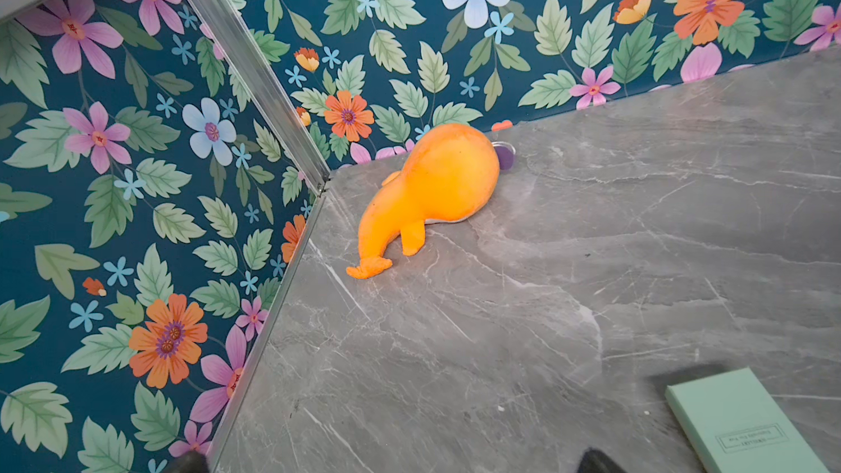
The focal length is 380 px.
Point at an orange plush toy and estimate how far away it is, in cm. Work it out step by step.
Location: (441, 189)
Endpoints: (359, 278), (484, 135)
Span in the image = √((484 - 359)² + (278 - 135)²) = 190 px
Real span ≈ 22.1 cm
Depth = focal length × real span / span in the image = 380 × 22.1 / 190 = 44.2 cm
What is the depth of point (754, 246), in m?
0.326
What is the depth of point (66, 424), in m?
0.357
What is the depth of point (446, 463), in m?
0.316
